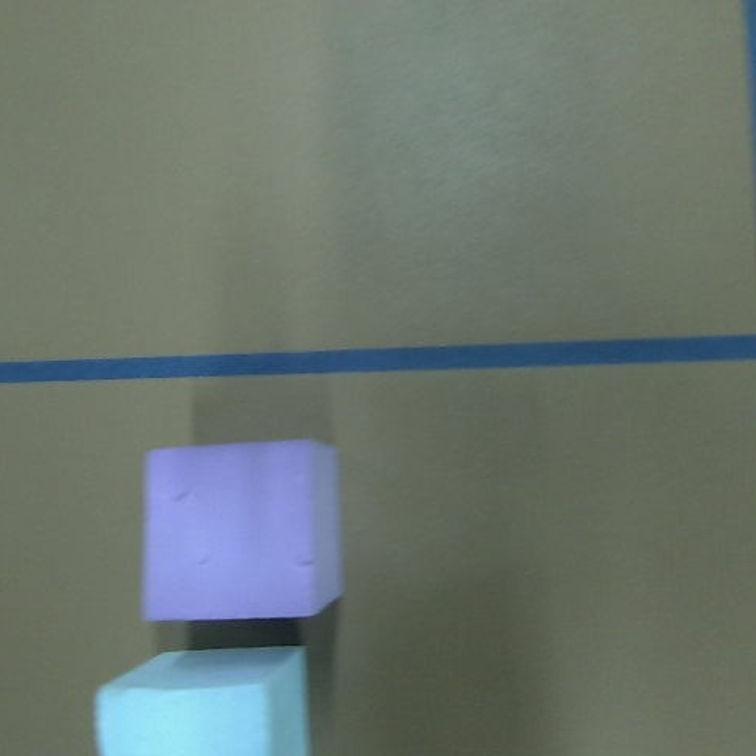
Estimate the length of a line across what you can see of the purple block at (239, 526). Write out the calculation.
Real size ≈ 6.0 cm
Edge pixels: (237, 445), (243, 618)
Apparent size = √((243 - 237)² + (618 - 445)²) = 173 px
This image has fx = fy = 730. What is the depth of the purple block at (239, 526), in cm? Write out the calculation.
Depth = focal length · real size / apparent size = 730 · 6.0 / 173 = 25.3 cm
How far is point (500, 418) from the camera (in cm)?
30.9
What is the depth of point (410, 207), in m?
0.330
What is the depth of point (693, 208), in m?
0.308
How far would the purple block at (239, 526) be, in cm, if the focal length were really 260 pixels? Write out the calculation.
Depth = focal length · real size / apparent size = 260 · 6.0 / 173 = 9.0 cm
